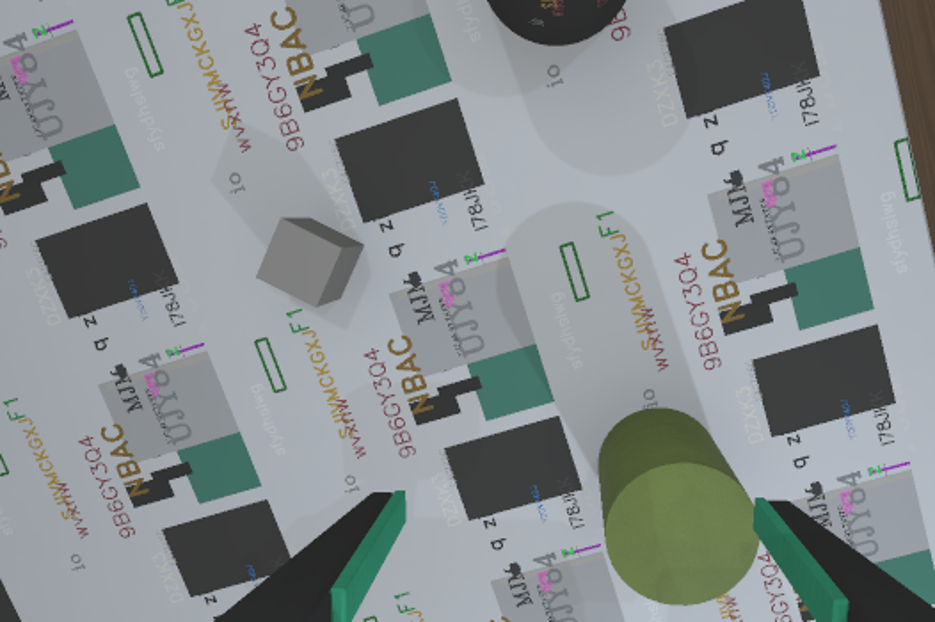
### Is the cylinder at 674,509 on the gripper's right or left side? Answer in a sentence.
To reach the cylinder at 674,509, the hand has to go right.

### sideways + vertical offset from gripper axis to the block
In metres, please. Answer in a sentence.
The sideways and vertical offset from the gripper's axis to the block is 0.109 metres left and 0.046 metres up.

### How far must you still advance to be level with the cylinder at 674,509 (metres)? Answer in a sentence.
The gripper's remaining advance to be level with the cylinder at 674,509 is 0.102 metres.

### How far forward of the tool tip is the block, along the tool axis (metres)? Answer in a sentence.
The forward offset of the block from the gripper's fingertips along the gripper's pointing direction is 0.140 metres.

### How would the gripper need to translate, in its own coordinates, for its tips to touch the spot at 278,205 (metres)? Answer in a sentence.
In the tool frame, the spot at 278,205 is offset from the fingertips by 0.133 metres left, 0.071 metres up and 0.168 metres forward.

